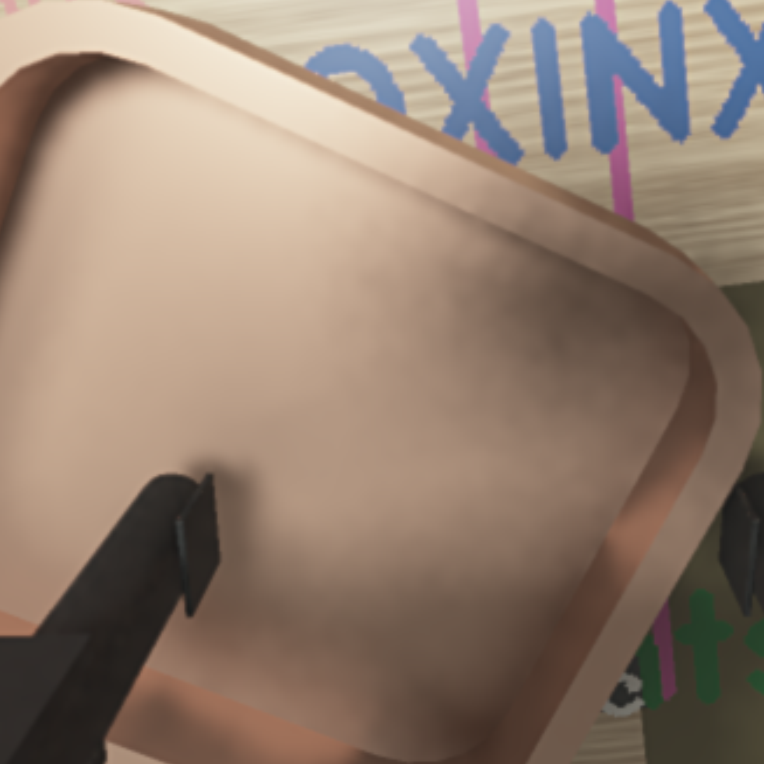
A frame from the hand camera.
Input: Distance the end effector must still advance to draw even with the tray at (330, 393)?
Output: 1.3 cm
Input: Distance the end effector must still advance to draw even with the point at (311, 424)?
(A) 1.3 cm
(B) 2.7 cm
Output: (A)
Input: Distance the end effector must still advance to draw even with the point at (512, 393)?
Output: 1.3 cm
Input: Alignment to the tray, two components please: lateral and vertical.
(A) right by 2.4 cm, up by 1.6 cm
(B) left by 2.4 cm, up by 1.6 cm
Output: (B)
